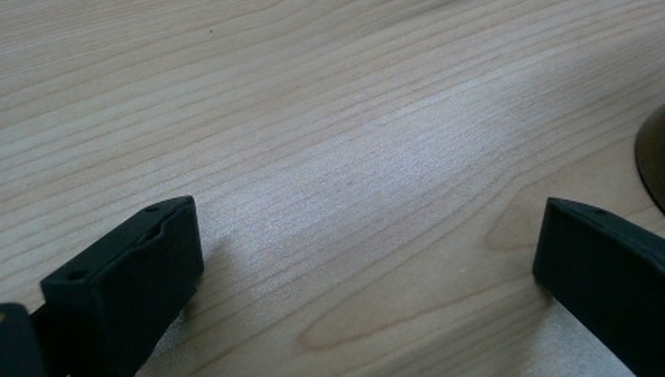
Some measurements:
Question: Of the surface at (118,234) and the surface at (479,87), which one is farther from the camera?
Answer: surface at (479,87)

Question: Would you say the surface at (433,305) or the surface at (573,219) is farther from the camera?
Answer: surface at (433,305)

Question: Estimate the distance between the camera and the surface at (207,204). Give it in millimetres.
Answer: 107

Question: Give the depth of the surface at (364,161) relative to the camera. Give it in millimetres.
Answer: 114

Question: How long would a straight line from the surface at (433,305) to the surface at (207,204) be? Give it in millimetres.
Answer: 74

